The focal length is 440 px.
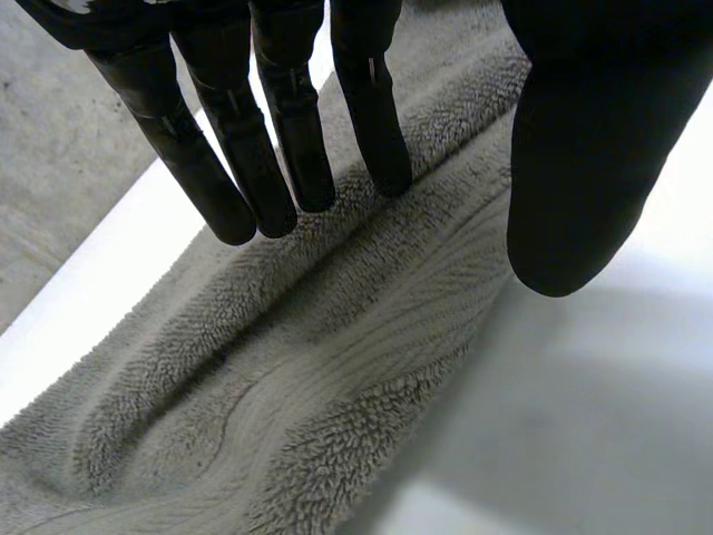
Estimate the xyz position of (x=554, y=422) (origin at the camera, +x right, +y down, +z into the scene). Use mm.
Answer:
(75, 58, 166)

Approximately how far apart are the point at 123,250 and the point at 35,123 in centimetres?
20.5

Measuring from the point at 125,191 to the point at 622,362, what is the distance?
2.014 ft

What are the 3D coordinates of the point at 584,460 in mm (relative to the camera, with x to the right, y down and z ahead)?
(81, 68, 155)

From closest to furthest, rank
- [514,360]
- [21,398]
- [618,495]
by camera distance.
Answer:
[618,495] → [514,360] → [21,398]

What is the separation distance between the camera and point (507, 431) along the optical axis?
17.1 cm

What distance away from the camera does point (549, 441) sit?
0.16m

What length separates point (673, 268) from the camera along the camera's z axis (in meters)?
0.18

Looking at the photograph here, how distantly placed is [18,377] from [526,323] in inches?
18.73

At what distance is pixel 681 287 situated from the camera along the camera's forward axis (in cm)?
17.5

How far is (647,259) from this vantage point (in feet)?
0.61

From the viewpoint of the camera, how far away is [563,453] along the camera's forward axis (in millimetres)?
159

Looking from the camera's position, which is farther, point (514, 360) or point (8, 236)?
point (8, 236)

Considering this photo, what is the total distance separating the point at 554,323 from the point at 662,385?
44 millimetres

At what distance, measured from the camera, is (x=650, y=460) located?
0.483ft

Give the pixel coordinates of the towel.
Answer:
(335, 380)

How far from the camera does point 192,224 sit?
0.43 m
